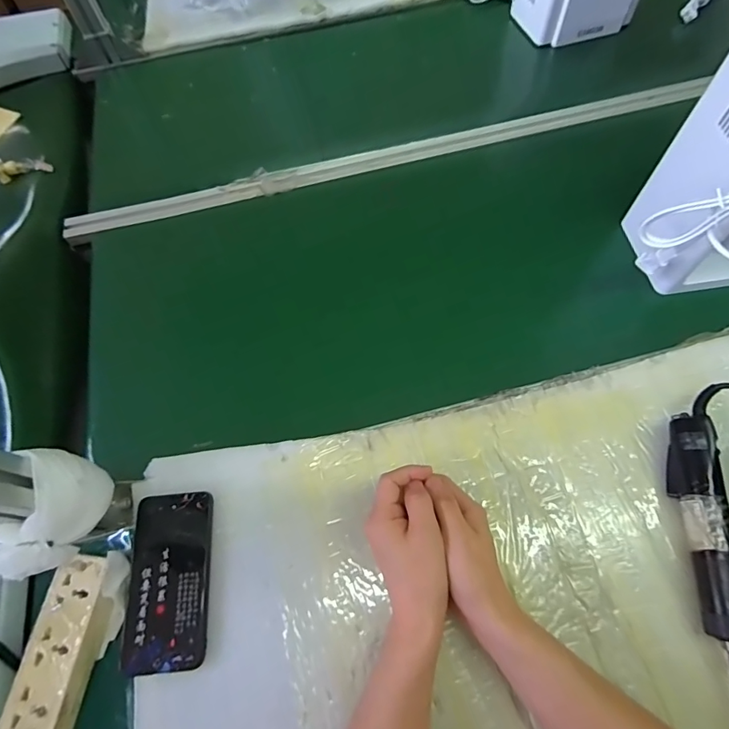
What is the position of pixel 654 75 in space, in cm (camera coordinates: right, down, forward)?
(59.4, -59.3, 88.6)

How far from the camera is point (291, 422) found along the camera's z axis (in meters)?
0.820

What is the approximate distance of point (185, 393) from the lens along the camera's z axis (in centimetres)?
73.5

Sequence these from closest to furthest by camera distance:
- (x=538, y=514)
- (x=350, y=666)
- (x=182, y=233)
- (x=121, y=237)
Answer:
1. (x=350, y=666)
2. (x=538, y=514)
3. (x=121, y=237)
4. (x=182, y=233)

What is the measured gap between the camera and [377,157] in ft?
2.302

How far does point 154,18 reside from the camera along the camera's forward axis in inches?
35.11

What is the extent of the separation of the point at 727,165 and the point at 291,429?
28.04 inches

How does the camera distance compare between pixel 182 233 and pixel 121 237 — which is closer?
pixel 121 237

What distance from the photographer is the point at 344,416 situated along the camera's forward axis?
837mm

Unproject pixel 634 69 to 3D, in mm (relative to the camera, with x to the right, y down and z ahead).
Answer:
(541, -593, 869)

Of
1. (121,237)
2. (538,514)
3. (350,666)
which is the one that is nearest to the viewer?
(350,666)

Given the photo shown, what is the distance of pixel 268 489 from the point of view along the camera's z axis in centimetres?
45.9

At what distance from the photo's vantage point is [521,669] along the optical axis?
0.344m

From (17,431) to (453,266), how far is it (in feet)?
2.231

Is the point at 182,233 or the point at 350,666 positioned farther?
the point at 182,233

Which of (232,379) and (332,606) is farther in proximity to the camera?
(232,379)

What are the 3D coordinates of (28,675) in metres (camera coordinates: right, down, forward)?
(-0.301, 0.278, 0.388)

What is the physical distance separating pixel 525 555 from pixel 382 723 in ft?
0.640

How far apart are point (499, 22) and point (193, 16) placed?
62.9cm

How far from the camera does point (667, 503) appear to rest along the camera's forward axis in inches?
17.18

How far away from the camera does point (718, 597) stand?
1.245ft

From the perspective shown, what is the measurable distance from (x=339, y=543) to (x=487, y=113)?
985 mm

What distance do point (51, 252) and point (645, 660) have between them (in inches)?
33.73
